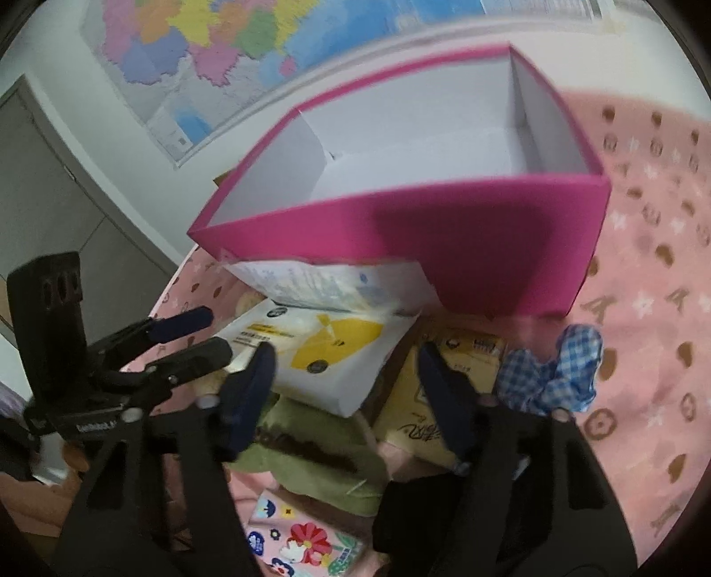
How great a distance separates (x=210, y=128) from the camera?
0.457 m

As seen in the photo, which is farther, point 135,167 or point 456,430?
point 135,167

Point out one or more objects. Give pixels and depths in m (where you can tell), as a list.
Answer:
- blue checked cloth [555,373]
- grey door [53,190]
- flowered pink pack [302,541]
- tan tissue pack [423,406]
- pale printed packet [320,284]: 0.147 m

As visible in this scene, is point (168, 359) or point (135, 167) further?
point (135, 167)

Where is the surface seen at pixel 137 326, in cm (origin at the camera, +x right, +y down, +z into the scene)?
(-17.4, 4.1, 17.7)

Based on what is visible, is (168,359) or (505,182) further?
(168,359)

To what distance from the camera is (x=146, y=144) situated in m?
0.574

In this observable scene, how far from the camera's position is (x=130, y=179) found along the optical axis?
0.811 meters

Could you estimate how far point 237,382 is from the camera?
82mm

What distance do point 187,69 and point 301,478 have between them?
60.3cm

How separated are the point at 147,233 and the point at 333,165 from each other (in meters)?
1.275

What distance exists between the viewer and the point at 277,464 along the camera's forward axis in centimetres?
10.4

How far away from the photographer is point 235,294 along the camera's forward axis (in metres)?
0.308

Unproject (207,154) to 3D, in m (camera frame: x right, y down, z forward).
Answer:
(-0.323, -0.290, 0.534)

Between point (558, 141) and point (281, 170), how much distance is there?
0.295 m

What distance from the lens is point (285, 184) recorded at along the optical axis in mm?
322

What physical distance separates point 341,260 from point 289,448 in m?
0.106

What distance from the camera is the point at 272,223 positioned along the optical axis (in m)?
0.149
